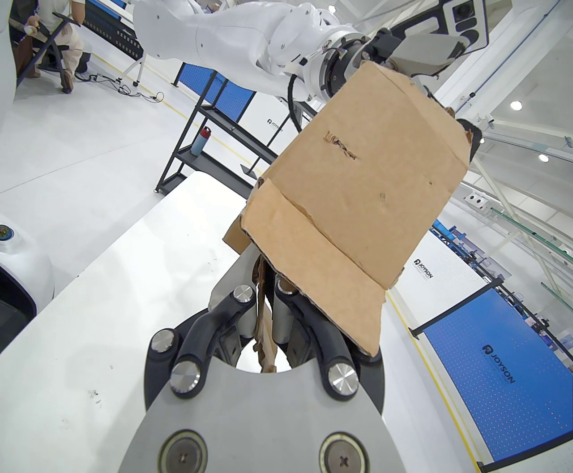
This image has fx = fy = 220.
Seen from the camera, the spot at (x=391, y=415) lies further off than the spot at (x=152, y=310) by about 1.098 metres.
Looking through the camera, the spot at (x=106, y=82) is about 1.971 metres away.
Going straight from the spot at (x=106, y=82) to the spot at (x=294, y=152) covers 2.819 metres.
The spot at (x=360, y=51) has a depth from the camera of 0.196 metres.
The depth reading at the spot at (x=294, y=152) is 0.111 metres.
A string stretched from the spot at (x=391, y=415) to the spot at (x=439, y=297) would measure 1.814 metres.
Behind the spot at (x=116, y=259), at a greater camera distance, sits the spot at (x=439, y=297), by 2.300 metres.
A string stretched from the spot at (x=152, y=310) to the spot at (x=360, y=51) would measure 0.386 metres.
